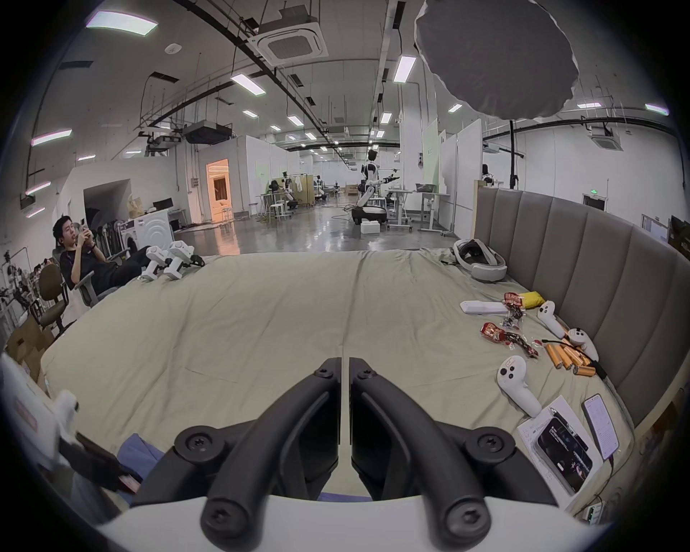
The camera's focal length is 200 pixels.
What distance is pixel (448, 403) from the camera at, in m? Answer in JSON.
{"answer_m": 0.27}
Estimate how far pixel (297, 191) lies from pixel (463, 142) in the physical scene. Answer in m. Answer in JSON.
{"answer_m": 5.50}
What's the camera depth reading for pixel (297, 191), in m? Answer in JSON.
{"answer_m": 6.52}
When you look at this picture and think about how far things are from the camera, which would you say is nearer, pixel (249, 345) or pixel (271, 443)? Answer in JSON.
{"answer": "pixel (271, 443)"}
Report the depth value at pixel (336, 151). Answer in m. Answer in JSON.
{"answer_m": 6.28}
